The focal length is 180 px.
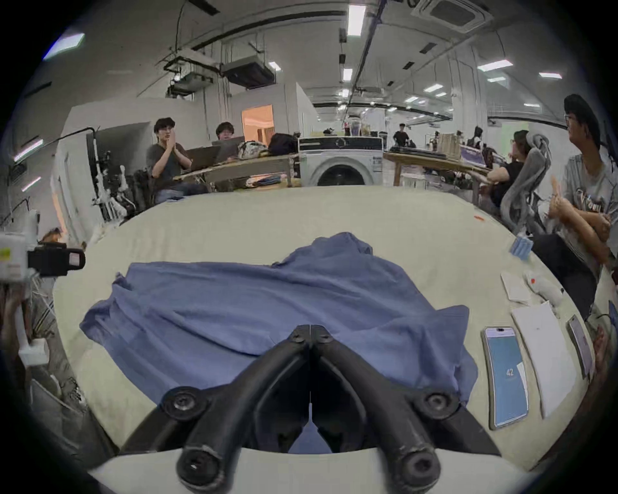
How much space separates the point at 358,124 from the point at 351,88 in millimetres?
7193

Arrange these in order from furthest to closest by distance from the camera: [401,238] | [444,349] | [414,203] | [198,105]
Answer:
[198,105] > [414,203] > [401,238] > [444,349]

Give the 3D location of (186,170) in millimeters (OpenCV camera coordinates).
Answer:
(-961, -607, 1153)

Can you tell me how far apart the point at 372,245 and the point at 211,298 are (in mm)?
335

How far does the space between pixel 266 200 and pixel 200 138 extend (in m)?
5.908

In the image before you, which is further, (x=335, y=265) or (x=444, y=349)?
(x=335, y=265)

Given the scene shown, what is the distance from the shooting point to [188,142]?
163.05 inches

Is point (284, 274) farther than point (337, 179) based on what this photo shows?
No

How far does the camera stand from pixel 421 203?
2.162 ft

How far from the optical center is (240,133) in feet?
16.928

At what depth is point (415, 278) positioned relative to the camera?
0.282 m

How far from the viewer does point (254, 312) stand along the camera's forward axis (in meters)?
0.221

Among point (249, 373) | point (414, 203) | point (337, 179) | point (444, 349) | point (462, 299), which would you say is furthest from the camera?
point (337, 179)

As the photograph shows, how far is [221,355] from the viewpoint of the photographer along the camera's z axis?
0.558 ft

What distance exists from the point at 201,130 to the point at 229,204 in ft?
19.522

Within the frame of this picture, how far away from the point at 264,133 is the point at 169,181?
5155 mm

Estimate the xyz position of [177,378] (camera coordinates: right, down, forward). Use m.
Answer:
(-0.149, 0.149, 0.137)

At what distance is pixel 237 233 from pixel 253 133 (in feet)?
20.829

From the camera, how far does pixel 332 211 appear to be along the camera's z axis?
590mm

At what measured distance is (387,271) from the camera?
0.916 feet

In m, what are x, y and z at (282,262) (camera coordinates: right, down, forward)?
(-0.049, 0.028, 0.334)

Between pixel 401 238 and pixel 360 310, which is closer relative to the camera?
pixel 360 310

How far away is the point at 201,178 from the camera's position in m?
1.338
